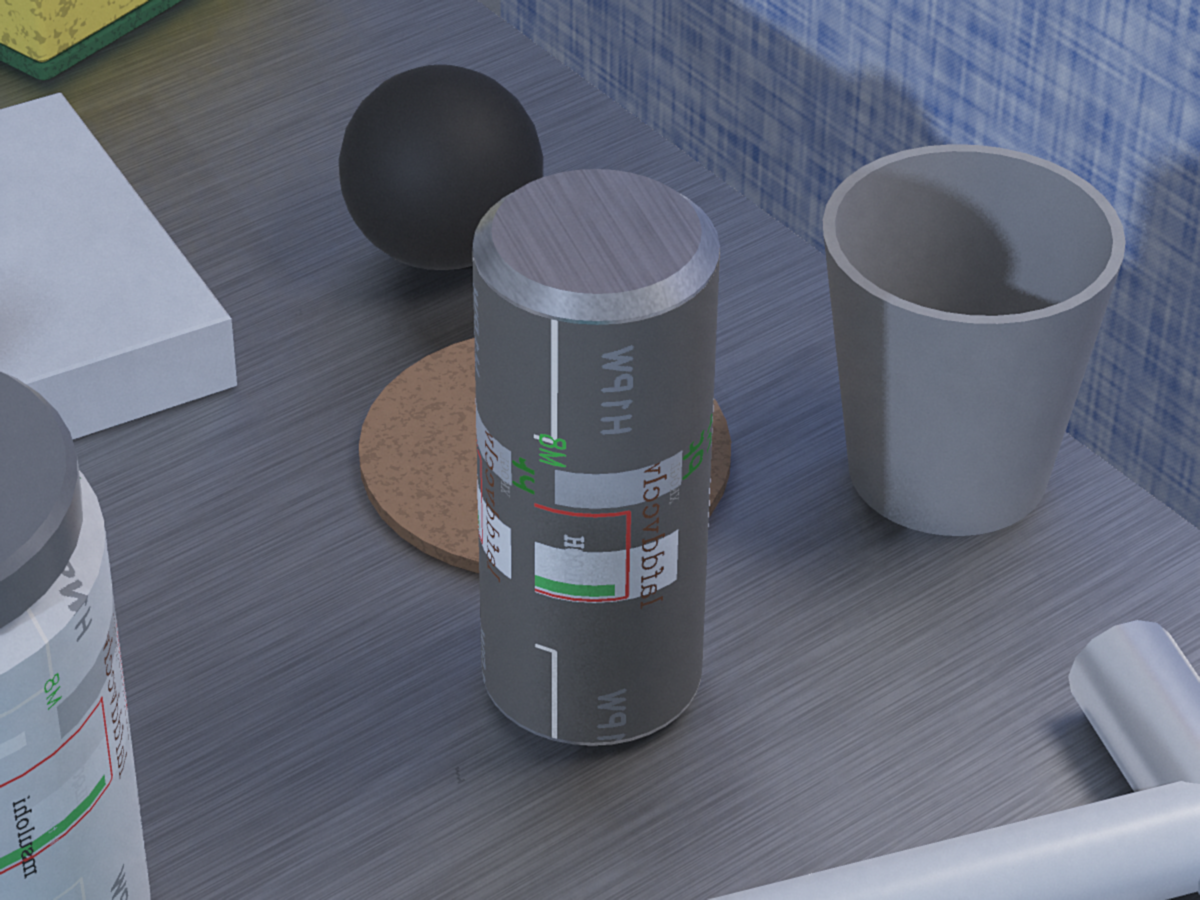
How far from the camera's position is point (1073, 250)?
79.0 cm

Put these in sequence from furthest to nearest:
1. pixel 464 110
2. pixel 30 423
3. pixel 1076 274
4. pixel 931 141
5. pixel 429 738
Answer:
pixel 931 141 → pixel 464 110 → pixel 1076 274 → pixel 429 738 → pixel 30 423

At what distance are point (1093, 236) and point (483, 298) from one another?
0.186 meters

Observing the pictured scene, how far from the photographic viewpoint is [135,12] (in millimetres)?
971

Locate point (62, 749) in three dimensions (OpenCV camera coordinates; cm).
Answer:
(-10.5, 5.9, 61.4)

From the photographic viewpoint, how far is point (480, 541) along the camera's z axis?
0.721 metres

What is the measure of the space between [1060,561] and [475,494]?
149 mm

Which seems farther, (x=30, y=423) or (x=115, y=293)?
(x=115, y=293)

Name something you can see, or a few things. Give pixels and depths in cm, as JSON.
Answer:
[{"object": "ball", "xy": [434, 162], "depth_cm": 84.2}]

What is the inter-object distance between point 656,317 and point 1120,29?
1.356ft

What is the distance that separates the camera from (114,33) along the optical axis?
38.04 inches

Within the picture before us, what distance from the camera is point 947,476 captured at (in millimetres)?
781

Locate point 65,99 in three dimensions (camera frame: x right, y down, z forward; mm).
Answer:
(-154, -101, 902)

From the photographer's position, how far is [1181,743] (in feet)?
2.321

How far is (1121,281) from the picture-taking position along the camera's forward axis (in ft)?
3.522

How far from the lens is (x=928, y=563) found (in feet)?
2.592

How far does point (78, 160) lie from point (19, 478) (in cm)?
29.2

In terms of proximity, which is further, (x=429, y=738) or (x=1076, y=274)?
(x=1076, y=274)
